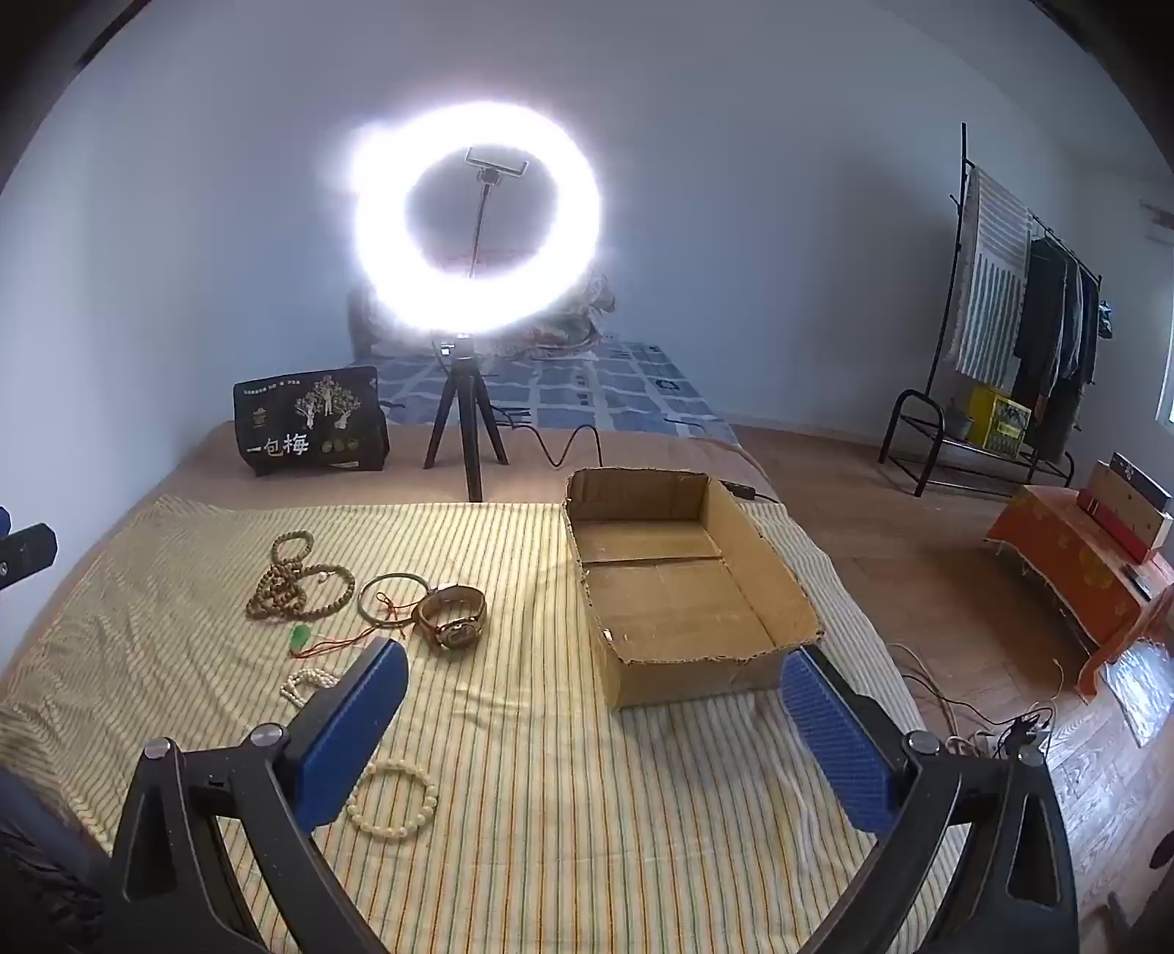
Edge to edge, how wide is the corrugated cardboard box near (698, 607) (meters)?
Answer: I'd say 0.180 m.
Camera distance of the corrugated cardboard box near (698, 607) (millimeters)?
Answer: Depth: 403 mm.
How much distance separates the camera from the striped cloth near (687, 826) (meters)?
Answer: 0.228 m from the camera.
